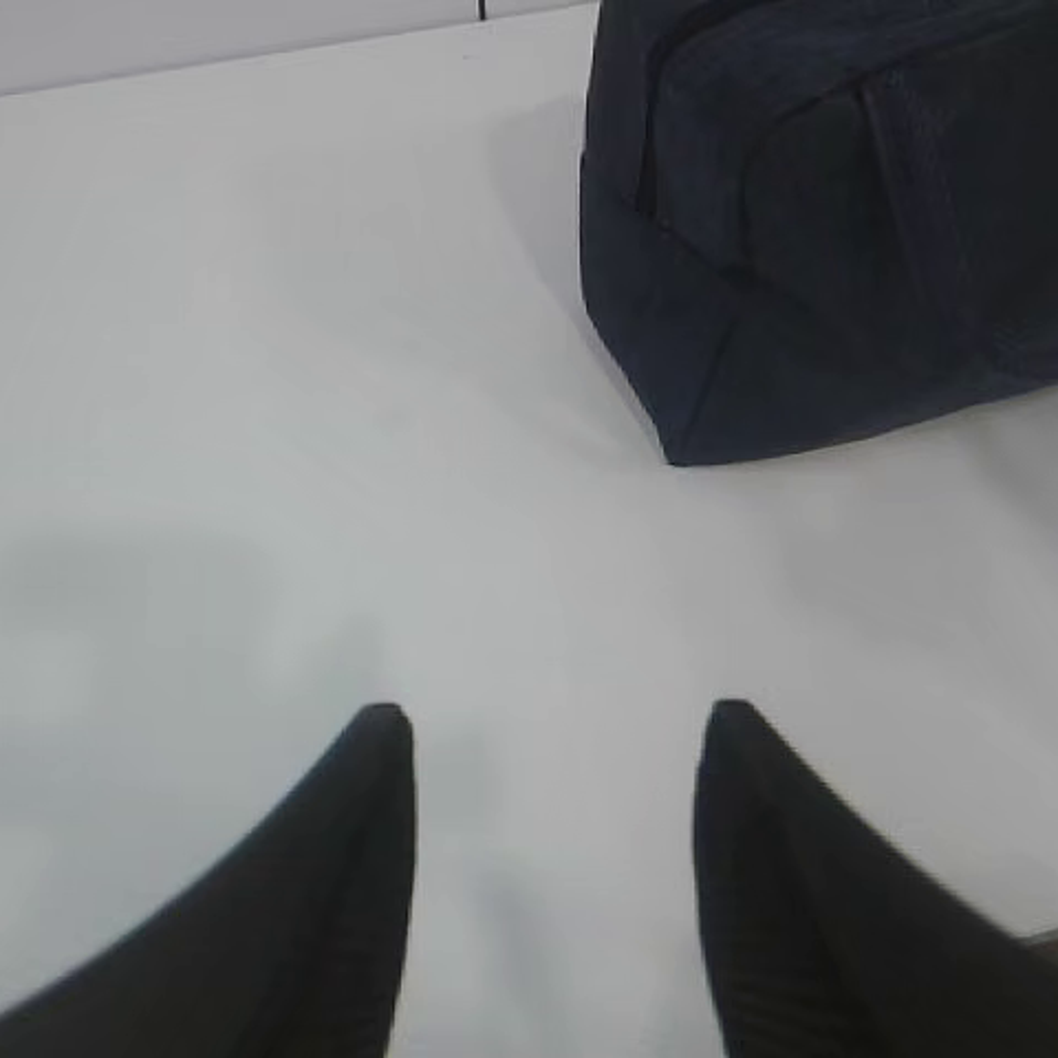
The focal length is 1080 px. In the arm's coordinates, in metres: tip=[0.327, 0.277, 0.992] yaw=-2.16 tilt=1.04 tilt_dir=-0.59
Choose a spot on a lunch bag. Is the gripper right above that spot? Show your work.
Lunch bag: at (909, 210)
Spot straight below the gripper: below the image
Offset right in the image ≈ 0.106 m
Offset up in the image ≈ 0.213 m
Image right, in the arm's axes = (cos(yaw), sin(yaw)) = (cos(-2.16), sin(-2.16)) = (-0.556, -0.831)
Image up, in the arm's axes = (-sin(yaw), cos(yaw)) = (0.831, -0.556)
Move = offset right · image right + offset up · image up = 0.106 · (-0.556, -0.831) + 0.213 · (0.831, -0.556) = (0.118, -0.207) m
Target = tip + move = (0.327, 0.277) + (0.118, -0.207) = (0.445, 0.070) m
Distance to move = √(0.118² + (-0.207)²) = 0.238 m
Lined up (within 0.02 m)? 0.238 ≥ 0.02, so no
